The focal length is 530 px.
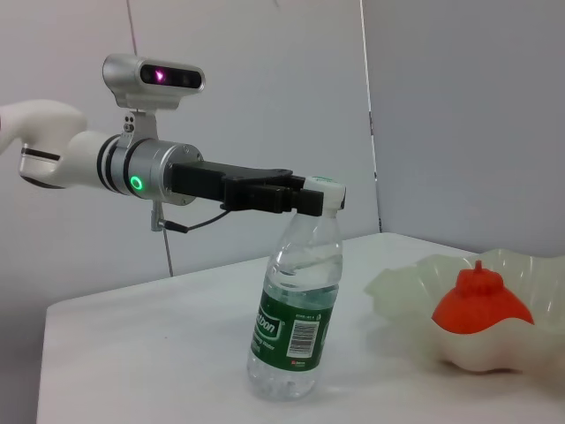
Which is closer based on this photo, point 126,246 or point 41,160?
point 41,160

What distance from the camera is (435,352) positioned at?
17.99 inches

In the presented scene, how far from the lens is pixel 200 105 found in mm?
859

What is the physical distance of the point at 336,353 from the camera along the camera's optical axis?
51.2 centimetres

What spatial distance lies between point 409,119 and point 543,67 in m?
0.267

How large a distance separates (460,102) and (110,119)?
519 mm

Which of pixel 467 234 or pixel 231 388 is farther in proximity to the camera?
pixel 467 234

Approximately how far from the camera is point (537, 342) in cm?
39.8

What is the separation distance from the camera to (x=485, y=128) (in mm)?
759

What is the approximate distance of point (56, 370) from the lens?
21.63 inches

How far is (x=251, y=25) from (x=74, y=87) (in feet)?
0.962

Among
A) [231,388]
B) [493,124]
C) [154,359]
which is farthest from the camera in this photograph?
[493,124]

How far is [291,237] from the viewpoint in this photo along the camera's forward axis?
1.347ft

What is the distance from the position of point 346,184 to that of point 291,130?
15.1 centimetres

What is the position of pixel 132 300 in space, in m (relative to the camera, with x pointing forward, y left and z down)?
(0.761, 0.220, 0.124)

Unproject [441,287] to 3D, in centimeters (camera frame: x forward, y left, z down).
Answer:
(57.1, -16.3, 7.9)

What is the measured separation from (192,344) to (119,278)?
0.313 meters

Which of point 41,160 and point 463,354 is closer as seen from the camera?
point 463,354

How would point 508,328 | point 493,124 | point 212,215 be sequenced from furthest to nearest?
point 212,215 > point 493,124 > point 508,328

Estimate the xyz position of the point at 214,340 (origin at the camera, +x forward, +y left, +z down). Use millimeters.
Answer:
(580, 81, 138)

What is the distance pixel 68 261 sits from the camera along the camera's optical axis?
0.806 meters

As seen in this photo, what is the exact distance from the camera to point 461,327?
440 mm

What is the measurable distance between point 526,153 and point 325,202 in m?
0.419
